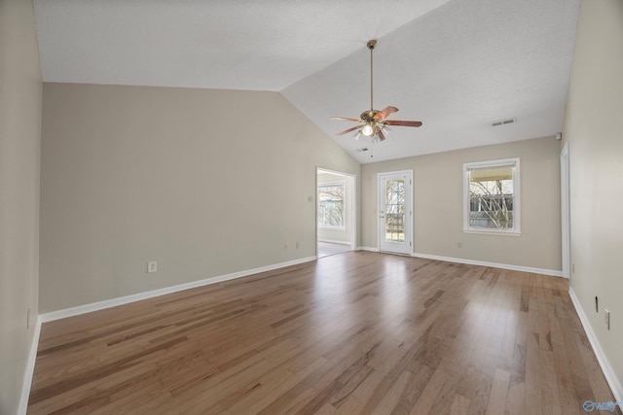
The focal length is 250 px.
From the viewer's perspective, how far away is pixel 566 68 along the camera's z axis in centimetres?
298

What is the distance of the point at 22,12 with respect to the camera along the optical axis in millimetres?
1451

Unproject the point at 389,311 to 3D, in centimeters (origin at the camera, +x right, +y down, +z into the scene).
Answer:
(87, 115, 276)

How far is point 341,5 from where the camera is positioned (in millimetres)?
2252

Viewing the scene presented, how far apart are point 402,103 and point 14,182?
4.42 meters

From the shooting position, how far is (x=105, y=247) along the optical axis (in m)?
2.88

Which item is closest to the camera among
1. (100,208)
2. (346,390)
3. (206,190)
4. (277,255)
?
(346,390)

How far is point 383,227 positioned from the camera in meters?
6.52

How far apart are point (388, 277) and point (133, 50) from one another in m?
4.33

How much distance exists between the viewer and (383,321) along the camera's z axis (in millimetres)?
2525

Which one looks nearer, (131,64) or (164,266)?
(131,64)

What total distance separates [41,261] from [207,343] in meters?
1.98

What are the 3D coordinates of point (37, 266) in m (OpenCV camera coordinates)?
(-2.67, 0.58, 2.43)

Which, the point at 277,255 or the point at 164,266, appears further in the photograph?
the point at 277,255

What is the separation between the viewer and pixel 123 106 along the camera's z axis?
9.82ft

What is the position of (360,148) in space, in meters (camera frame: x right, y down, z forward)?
(1.19, -1.44, 6.04)

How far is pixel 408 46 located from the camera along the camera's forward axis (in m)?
3.02

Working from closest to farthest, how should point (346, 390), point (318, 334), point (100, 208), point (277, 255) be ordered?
point (346, 390) → point (318, 334) → point (100, 208) → point (277, 255)

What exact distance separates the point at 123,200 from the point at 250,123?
2.18m

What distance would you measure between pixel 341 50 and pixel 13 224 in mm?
3334

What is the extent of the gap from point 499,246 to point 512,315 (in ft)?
8.52

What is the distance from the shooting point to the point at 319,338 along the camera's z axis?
220cm

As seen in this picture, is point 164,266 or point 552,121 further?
point 552,121
